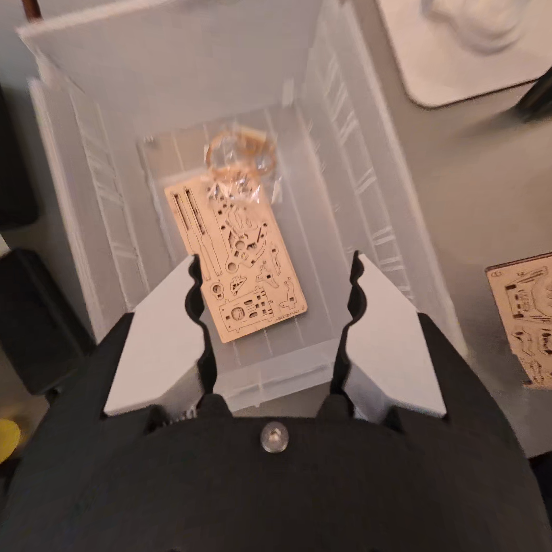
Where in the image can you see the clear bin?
(337, 185)

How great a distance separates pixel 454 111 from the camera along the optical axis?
261mm

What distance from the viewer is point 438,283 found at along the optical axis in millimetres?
148

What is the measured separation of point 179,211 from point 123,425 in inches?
8.50

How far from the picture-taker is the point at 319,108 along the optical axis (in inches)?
8.52

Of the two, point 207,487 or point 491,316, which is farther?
point 491,316

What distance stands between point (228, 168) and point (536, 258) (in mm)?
266

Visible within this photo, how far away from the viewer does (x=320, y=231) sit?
0.818 ft

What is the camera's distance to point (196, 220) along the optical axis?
0.774 feet

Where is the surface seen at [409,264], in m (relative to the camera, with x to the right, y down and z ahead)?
(0.096, -0.008, 0.167)

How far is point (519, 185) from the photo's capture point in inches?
10.19

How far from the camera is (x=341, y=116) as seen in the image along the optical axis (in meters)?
0.190

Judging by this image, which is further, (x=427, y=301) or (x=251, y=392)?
(x=251, y=392)

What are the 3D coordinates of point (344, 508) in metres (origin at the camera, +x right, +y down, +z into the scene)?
(0.012, 0.040, 0.040)

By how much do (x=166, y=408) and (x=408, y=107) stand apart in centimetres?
34.9

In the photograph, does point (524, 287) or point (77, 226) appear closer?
point (77, 226)

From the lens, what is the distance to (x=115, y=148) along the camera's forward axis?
218 mm

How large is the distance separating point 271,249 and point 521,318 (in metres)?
0.214
